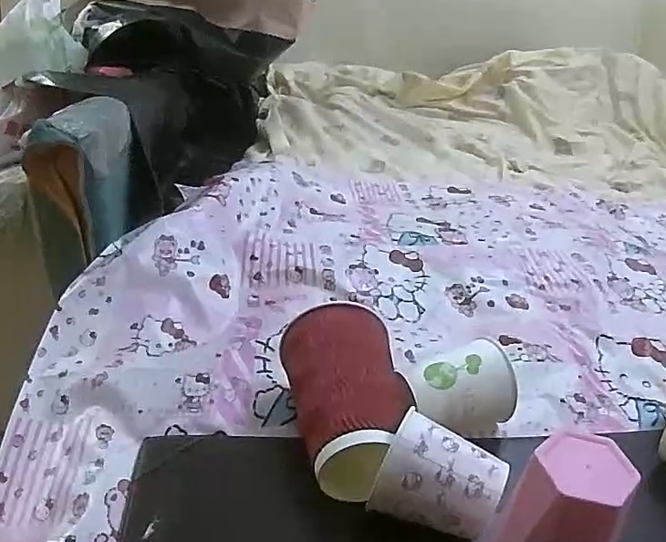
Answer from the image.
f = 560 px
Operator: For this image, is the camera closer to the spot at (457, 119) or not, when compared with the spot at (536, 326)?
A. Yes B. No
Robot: B. No
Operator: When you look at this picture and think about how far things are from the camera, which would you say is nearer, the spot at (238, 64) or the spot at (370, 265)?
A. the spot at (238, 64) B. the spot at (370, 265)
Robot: B. the spot at (370, 265)
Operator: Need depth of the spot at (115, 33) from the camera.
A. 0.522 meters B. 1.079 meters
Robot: B. 1.079 meters
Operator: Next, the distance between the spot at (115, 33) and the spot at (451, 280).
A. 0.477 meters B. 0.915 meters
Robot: B. 0.915 meters
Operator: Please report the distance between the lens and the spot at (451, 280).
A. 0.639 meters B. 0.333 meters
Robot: A. 0.639 meters
